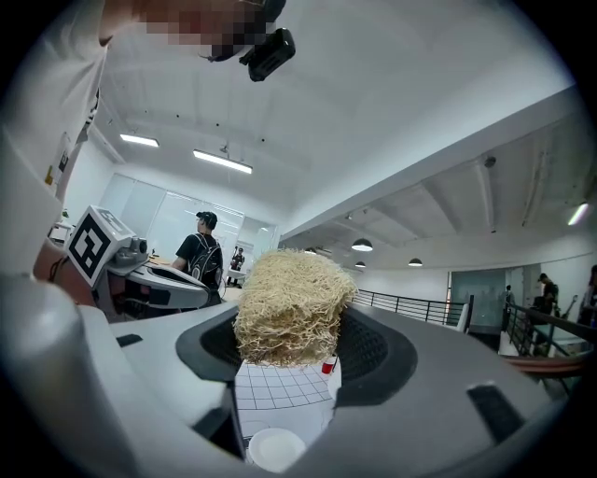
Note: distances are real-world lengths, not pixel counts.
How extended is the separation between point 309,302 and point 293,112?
2840 millimetres

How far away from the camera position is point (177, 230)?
9.269 feet

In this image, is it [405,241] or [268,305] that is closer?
[268,305]

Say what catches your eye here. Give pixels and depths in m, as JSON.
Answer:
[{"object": "coarse scrubber", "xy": [290, 307], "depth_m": 0.067}]

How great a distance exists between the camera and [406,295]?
448.5cm

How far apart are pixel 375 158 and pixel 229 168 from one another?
3.348 meters

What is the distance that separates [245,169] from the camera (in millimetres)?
2371

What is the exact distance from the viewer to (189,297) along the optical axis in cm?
13.9

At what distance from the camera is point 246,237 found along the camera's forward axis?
140.25 inches

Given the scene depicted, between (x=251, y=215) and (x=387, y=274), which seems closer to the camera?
(x=251, y=215)

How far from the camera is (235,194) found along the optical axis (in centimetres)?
333.8

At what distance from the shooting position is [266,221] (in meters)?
3.542

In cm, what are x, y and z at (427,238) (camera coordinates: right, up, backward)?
(480.2, -12.1, -412.2)

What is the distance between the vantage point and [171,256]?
268.1 centimetres

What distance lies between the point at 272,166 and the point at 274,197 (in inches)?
31.41

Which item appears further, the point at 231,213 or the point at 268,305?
the point at 231,213

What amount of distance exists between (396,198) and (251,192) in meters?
3.769

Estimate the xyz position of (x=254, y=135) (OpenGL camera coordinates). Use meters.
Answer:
(-0.887, 2.036, -2.476)
